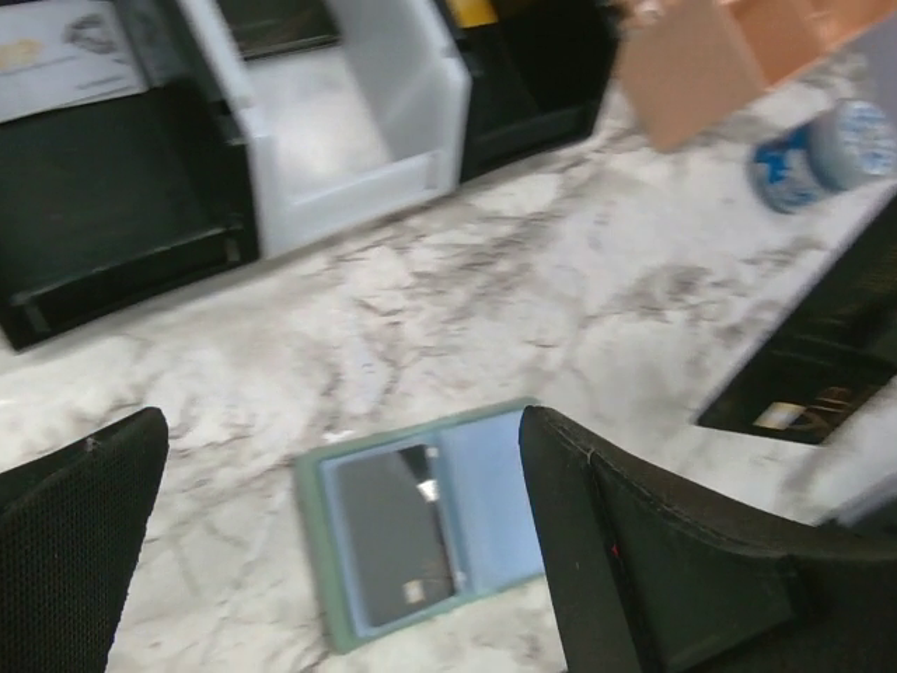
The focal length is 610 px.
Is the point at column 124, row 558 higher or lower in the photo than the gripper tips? Lower.
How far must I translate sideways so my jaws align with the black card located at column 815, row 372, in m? Right: 0.140 metres.
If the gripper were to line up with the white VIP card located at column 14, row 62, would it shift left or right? Left.
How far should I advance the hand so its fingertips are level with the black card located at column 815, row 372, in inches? Roughly 1.0 inches.
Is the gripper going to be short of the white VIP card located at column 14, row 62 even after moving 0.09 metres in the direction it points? Yes.
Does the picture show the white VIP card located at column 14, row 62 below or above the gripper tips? Above.
